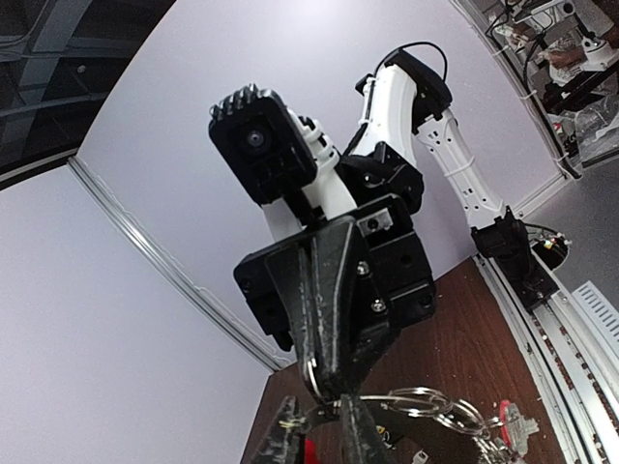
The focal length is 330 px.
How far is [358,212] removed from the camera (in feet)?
0.57

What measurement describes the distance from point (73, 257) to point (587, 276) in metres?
1.11

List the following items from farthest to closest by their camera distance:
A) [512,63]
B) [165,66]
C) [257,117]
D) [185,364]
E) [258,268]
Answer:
[185,364] → [165,66] → [512,63] → [258,268] → [257,117]

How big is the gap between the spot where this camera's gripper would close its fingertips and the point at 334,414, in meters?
0.01

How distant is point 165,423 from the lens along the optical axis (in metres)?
0.62

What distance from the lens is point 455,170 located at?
461 mm

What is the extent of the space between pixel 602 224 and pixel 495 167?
28.4cm

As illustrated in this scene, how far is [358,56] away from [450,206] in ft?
1.26

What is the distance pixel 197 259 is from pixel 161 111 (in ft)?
1.39

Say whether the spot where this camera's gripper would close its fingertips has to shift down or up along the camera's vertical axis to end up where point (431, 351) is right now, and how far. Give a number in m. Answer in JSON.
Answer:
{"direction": "down", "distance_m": 0.158}

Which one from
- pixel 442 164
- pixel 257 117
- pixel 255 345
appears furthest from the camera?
pixel 255 345

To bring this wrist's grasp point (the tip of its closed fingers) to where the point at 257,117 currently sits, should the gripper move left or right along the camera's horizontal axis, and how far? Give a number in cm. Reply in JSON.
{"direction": "left", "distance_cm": 2.7}

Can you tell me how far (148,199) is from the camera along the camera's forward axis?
32.65 inches

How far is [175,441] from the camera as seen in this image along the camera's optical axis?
607mm

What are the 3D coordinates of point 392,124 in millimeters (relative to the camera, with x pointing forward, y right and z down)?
(331, 79, -127)

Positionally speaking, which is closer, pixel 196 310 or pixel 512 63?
pixel 512 63

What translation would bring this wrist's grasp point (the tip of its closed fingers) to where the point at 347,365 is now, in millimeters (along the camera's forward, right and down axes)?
(8, 8, -12)

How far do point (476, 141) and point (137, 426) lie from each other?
98.5 cm

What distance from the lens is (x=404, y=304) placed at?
16.3 centimetres

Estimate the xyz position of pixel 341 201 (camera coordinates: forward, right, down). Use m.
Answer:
(0.177, 0.013, -0.022)

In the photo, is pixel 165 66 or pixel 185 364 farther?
pixel 185 364

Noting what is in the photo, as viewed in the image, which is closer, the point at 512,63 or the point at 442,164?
the point at 442,164

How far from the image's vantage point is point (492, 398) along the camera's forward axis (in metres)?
0.40

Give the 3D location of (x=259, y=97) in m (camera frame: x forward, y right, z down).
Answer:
(0.125, -0.025, -0.060)

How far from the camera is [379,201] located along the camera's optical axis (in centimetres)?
17.1

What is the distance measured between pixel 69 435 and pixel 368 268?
2.291 feet

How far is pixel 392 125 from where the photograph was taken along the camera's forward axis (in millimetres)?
330
